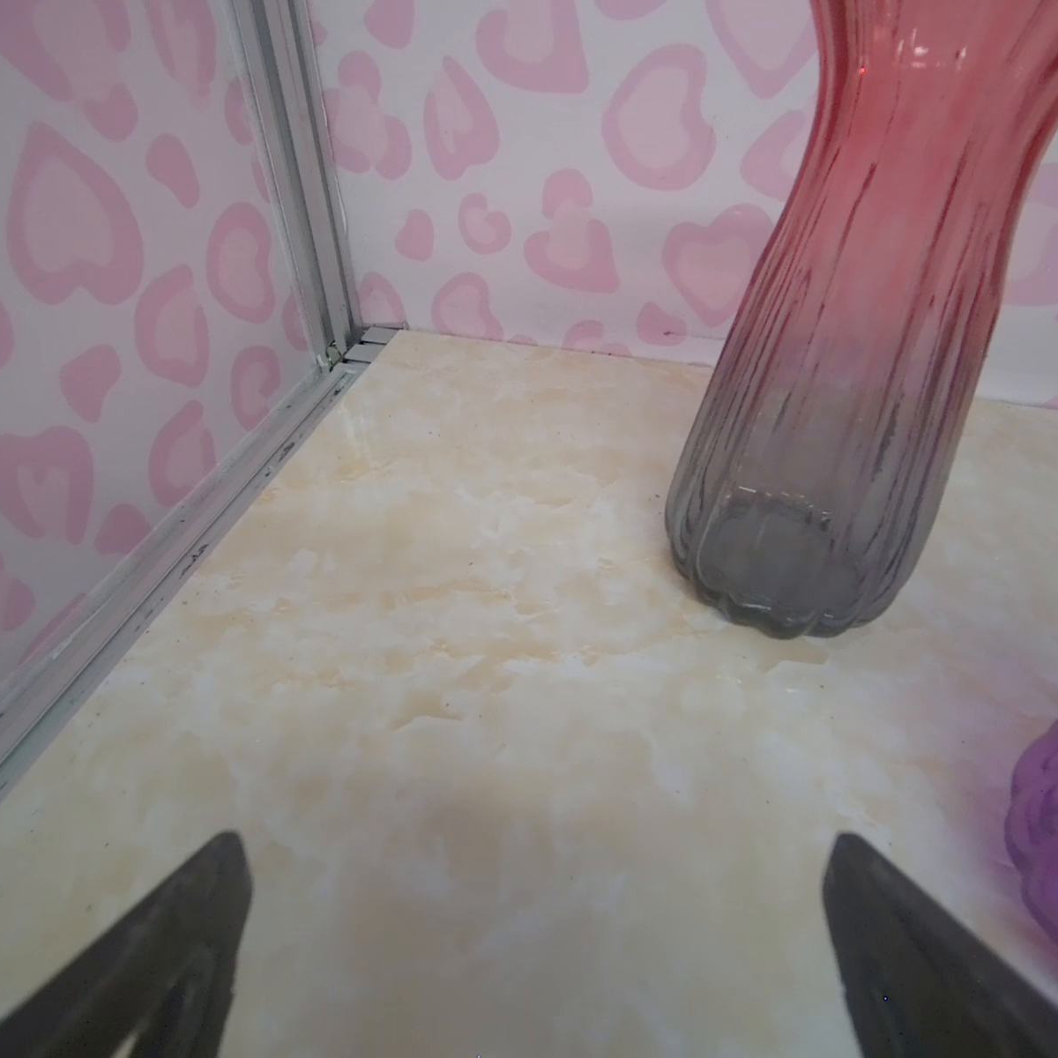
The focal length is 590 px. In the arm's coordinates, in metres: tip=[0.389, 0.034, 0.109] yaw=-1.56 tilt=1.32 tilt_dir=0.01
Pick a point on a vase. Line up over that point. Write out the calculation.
Vase: pixel (814, 465)
Going straight down, the gripper lands at: (521, 1032)
Offset right in the picture ≈ 0.102 m
Offset up in the picture ≈ 0.132 m
Picture right, in the arm's axes = (cos(yaw), sin(yaw)) = (cos(-1.56), sin(-1.56)) = (0.011, -1.000)
Picture up, in the arm's axes = (-sin(yaw), cos(yaw)) = (1.000, 0.011)
Move = offset right × picture right + offset up × picture up = 0.102 × (0.011, -1.000) + 0.132 × (1.000, 0.011) = (0.133, -0.101) m
Target = tip + move = (0.389, 0.034) + (0.133, -0.101) = (0.522, -0.067) m
Distance to move = √(0.133² + (-0.101)²) = 0.167 m
Lined up to begin with (within 0.02 m)? 0.167 ≥ 0.02, so no
